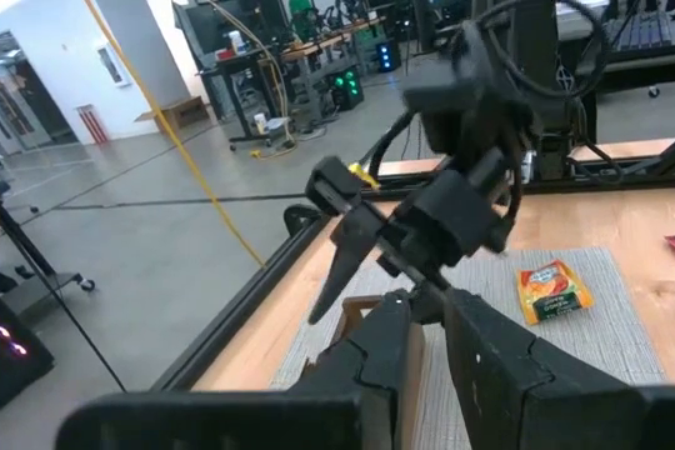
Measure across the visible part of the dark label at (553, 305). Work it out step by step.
Actual size: about 4.1 cm
Edge pixels: (535, 311), (576, 298)
Size in pixels = sqrt((576 - 535)^2 + (311 - 298)^2) = 43 px
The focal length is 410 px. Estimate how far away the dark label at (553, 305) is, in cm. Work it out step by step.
Depth = focal length * actual size / size in pixels = 410 * 4.1 / 43 = 39.1 cm
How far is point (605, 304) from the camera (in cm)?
40.6
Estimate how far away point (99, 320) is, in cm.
221.9
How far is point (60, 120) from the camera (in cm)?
552.4
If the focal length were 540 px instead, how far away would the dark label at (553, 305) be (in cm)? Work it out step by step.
Depth = focal length * actual size / size in pixels = 540 * 4.1 / 43 = 51.5 cm
